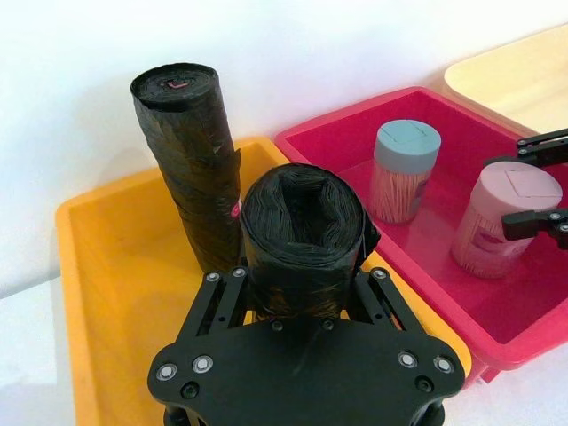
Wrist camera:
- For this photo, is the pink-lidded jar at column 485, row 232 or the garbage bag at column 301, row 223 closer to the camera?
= garbage bag
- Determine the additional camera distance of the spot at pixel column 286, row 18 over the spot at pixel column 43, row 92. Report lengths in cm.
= 6.0
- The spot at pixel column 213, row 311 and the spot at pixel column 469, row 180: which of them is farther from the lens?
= spot at pixel column 469, row 180
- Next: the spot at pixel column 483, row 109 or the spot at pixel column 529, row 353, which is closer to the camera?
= spot at pixel column 529, row 353
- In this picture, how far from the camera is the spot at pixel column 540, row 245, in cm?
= 29.9
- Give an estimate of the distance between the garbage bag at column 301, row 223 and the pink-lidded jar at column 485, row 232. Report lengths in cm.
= 19.4
